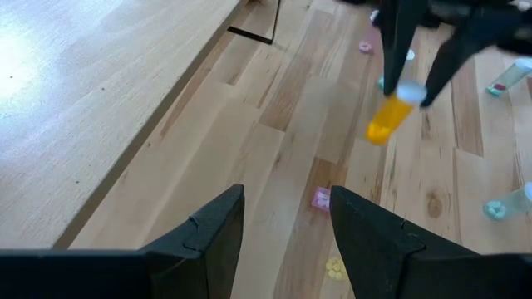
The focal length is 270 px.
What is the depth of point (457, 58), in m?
0.227
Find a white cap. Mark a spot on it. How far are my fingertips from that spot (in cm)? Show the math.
Where the fingertips would meet: pixel (292, 199), depth ≈ 11.0 cm
White cap: pixel (411, 92), depth ≈ 22.7 cm
Forward = object depth - fingertip depth = 22.7 - 11.0 = 11.7 cm
Right of the fingertips ≈ 11.1 cm
Down from the fingertips ≈ -6.9 cm
Straight-line distance = √(forward² + right² + down²) = √(11.7² + 11.1² + (-6.9)²) = 17.5 cm
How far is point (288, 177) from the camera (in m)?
0.318
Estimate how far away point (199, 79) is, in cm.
37.8
